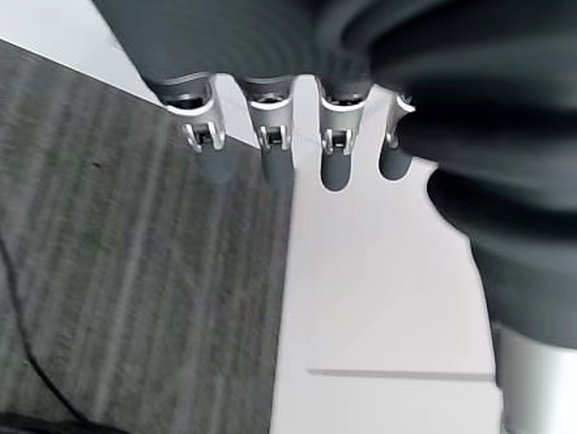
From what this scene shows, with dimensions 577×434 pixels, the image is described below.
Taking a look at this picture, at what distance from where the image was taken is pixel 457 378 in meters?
0.43

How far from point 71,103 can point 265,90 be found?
0.71 metres

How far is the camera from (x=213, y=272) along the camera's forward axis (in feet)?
2.51

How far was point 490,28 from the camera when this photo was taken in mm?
52

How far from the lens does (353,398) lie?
0.58 meters

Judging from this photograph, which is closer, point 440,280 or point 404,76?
point 404,76

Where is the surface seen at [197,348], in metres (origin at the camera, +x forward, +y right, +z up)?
(0.706, -0.150, -0.222)

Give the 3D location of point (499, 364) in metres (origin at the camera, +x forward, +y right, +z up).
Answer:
(0.083, 0.046, -0.032)

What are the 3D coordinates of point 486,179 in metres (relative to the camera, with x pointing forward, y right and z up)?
(0.066, 0.034, 0.006)

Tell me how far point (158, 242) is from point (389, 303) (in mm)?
413

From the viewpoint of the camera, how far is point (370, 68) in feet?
0.26

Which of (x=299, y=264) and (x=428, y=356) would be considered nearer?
(x=428, y=356)

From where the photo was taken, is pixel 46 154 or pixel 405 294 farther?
pixel 46 154

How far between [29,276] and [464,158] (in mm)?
700

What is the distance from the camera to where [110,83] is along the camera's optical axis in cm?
78.8

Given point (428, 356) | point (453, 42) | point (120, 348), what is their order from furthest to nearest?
point (120, 348), point (428, 356), point (453, 42)

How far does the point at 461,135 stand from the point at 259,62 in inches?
1.87

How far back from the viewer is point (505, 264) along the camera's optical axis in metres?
0.07

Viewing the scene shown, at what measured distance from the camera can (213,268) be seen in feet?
2.52

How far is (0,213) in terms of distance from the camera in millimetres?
648

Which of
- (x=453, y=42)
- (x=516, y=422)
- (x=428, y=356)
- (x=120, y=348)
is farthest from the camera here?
(x=120, y=348)

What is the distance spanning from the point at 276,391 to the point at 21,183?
0.53 meters

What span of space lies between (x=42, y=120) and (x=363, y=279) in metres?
0.57
